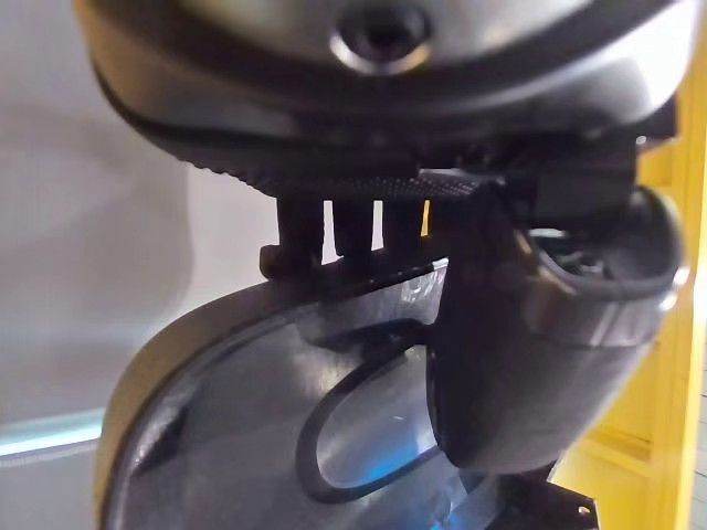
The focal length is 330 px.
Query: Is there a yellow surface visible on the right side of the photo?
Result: Yes, a yellow surface is visible on the right side.
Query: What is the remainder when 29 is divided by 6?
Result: 5
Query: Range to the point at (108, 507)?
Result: 6.7 cm
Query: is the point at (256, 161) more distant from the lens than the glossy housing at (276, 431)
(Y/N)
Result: N
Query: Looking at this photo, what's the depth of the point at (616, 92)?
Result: 4.3 cm
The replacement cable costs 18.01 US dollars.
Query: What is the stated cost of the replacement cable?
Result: 18.01 US dollars
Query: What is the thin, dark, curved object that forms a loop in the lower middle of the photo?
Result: It appears to be a black cable or cord.
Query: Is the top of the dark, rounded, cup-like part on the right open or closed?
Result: Open at the top.
